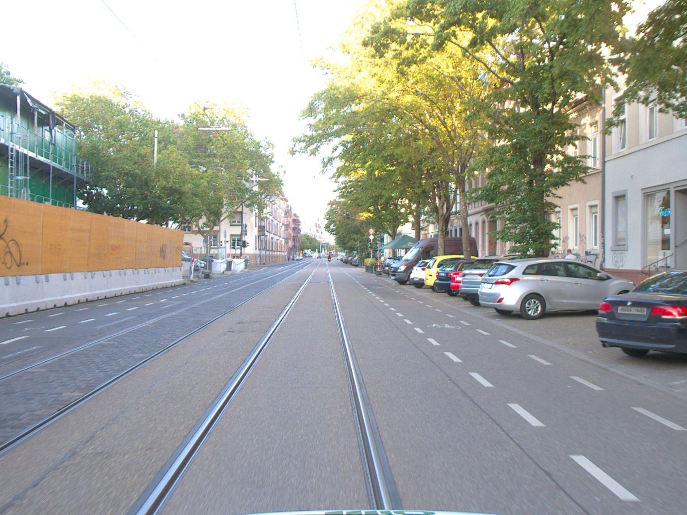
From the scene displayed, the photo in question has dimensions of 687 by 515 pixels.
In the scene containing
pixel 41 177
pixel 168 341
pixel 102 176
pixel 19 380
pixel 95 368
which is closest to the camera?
pixel 19 380

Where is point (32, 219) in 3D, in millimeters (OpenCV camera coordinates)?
(-8823, -1043, 19661)

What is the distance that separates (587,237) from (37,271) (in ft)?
68.8

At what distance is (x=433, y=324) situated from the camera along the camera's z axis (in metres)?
16.2

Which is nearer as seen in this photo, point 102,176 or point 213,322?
point 213,322

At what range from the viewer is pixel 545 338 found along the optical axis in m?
13.8

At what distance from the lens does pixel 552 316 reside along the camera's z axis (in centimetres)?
1833

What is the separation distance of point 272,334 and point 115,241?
15.7 metres

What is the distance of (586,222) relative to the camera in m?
29.0

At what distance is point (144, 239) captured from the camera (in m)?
31.9

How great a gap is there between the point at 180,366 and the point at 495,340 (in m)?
6.32

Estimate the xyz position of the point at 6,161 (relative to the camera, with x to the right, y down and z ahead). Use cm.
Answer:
(-1550, -423, 3189)

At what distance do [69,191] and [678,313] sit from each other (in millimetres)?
41043

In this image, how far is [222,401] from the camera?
24.6 feet

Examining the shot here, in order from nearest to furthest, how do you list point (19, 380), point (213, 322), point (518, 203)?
point (19, 380) → point (213, 322) → point (518, 203)

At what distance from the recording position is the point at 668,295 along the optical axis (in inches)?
395

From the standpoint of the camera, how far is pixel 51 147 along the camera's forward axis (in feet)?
120

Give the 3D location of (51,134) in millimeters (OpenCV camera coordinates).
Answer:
(-15421, -6170, 36625)

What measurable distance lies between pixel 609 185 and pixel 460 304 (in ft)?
27.1

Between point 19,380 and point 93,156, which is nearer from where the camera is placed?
point 19,380

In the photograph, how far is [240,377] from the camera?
28.8 ft

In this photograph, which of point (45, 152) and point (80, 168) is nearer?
point (45, 152)

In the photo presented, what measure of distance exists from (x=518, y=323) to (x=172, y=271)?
82.3ft
